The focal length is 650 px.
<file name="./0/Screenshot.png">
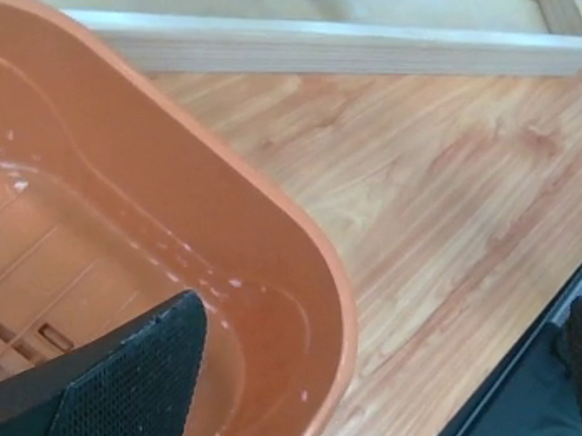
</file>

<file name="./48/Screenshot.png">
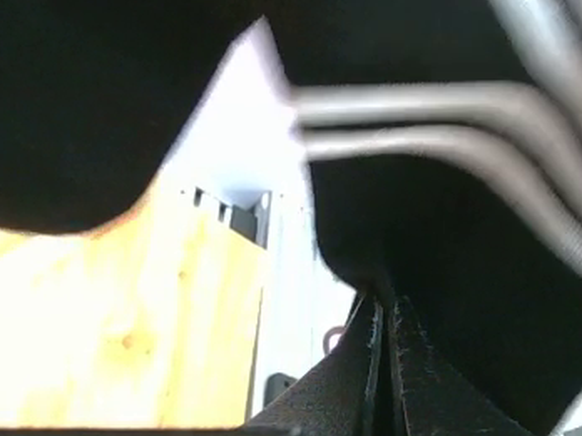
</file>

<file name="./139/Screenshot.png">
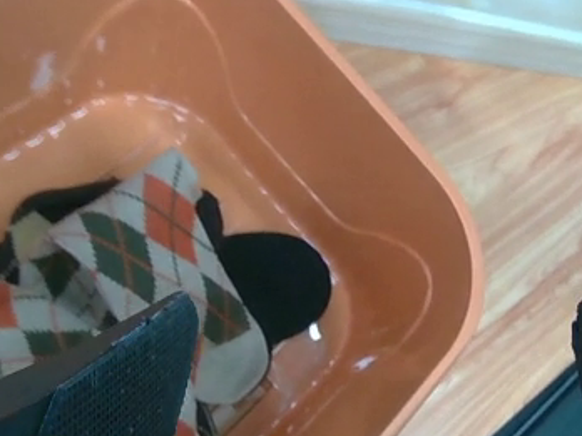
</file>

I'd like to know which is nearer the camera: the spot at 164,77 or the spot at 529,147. The spot at 164,77
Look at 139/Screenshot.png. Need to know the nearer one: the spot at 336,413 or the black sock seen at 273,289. The spot at 336,413
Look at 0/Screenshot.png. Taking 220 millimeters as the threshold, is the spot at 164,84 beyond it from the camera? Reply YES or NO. YES
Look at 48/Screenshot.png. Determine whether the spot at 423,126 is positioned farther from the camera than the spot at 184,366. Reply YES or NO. NO
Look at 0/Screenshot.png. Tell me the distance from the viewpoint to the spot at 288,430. Roughly 309 millimeters
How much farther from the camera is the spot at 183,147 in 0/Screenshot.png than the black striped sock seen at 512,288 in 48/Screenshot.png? 215 millimeters
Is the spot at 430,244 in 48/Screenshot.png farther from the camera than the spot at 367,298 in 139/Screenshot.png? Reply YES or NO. NO
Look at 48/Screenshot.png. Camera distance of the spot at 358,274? Roughly 140 millimeters
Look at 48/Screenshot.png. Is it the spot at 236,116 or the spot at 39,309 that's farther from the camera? The spot at 236,116
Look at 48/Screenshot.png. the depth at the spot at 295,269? Roughly 684 millimeters
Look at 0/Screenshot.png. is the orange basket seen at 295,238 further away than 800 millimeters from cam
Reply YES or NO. NO
